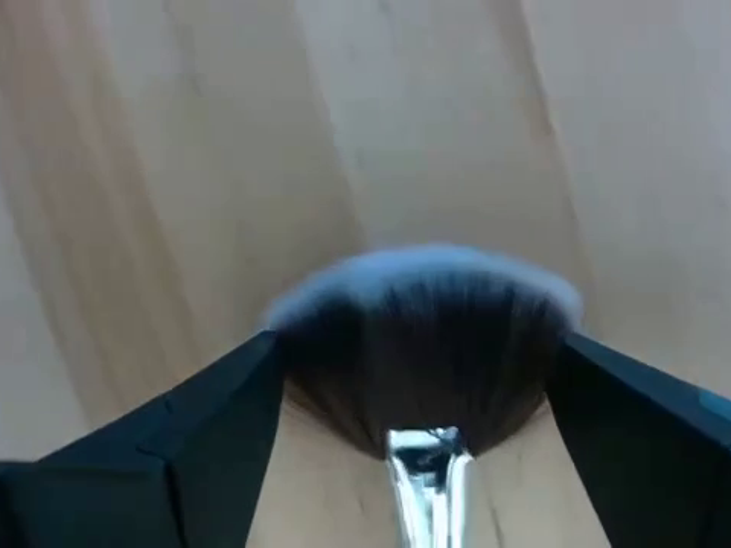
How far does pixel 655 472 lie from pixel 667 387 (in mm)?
13

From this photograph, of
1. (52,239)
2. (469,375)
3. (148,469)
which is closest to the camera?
(148,469)

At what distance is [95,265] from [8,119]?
0.126 ft

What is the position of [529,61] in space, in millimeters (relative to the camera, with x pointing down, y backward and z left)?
(-43, -99, -33)

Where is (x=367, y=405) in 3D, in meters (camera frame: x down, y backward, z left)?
(0.025, -0.096, -0.001)

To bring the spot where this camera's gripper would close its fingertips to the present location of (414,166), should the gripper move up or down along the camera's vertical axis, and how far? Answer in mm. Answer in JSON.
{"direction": "up", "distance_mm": 40}

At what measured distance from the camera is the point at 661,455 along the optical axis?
0.228 feet

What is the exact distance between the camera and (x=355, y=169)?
4.13 inches

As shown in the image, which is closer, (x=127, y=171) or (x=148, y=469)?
(x=148, y=469)

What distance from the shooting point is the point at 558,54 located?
99 millimetres

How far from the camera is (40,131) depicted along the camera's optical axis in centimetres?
11.2

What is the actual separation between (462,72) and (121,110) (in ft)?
0.244

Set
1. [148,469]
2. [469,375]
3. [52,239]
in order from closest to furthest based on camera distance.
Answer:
[148,469] → [469,375] → [52,239]

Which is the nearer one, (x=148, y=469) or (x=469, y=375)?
(x=148, y=469)

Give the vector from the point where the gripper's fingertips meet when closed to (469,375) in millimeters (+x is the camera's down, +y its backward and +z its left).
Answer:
(2, 16, -7)

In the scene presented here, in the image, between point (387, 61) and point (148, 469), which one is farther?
point (387, 61)

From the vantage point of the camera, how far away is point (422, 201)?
0.342 feet

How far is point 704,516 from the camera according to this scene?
6.3cm

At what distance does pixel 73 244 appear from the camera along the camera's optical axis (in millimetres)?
114

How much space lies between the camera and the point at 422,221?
4.12 inches

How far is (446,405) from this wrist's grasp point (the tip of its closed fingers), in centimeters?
1.7

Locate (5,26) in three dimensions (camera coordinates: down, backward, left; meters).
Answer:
(-0.055, -0.111, 0.080)

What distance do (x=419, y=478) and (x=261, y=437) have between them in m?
0.032

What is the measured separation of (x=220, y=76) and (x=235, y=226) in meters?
0.032

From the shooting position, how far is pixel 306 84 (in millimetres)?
104

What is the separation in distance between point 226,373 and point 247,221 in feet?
0.127

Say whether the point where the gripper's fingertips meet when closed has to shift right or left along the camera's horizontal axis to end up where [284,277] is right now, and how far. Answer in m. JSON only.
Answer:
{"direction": "left", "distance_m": 0.031}
